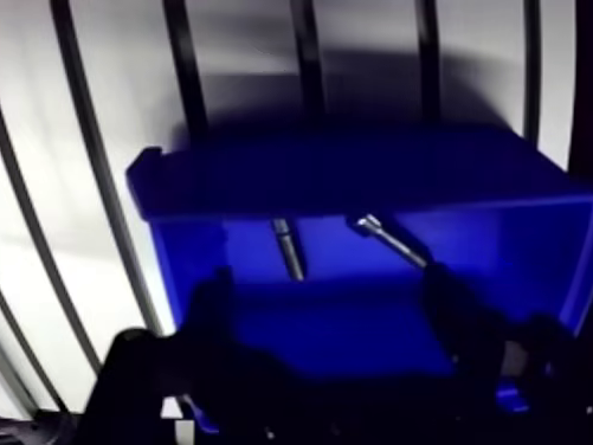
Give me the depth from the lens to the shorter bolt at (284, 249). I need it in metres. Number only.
0.203
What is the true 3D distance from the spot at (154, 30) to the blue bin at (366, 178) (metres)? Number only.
0.105
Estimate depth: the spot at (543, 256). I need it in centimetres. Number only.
16.6
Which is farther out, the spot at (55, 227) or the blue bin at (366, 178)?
spot at (55, 227)
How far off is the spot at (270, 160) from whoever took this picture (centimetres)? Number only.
15.8
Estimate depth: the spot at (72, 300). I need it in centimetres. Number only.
23.3
